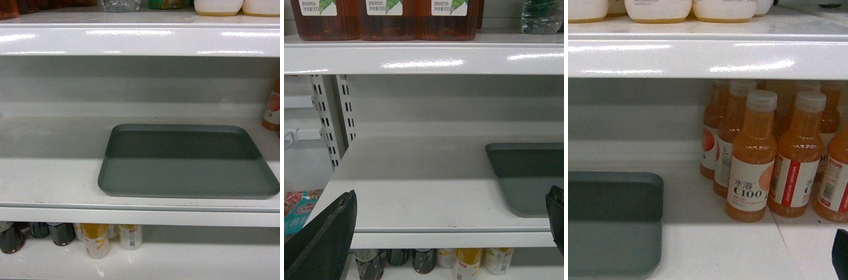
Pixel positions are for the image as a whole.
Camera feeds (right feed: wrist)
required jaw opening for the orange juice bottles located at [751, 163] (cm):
5.8
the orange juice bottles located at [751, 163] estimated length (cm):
19.8
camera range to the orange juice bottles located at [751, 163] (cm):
47.5
